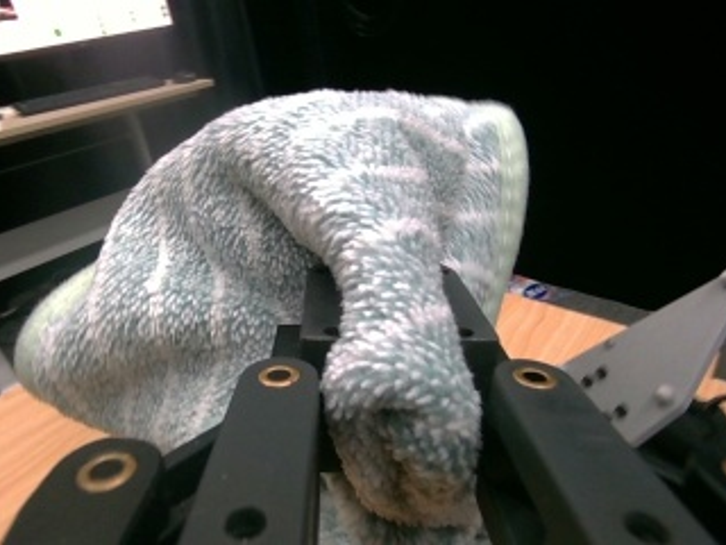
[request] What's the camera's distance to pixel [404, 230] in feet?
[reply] Pixel [404, 230] sits about 0.3 feet away.
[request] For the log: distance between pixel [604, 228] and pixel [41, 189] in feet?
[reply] That's roughly 5.6 feet.
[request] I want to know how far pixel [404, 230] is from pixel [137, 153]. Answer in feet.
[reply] Estimated: 6.2 feet.
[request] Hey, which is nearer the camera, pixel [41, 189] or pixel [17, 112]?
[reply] pixel [17, 112]
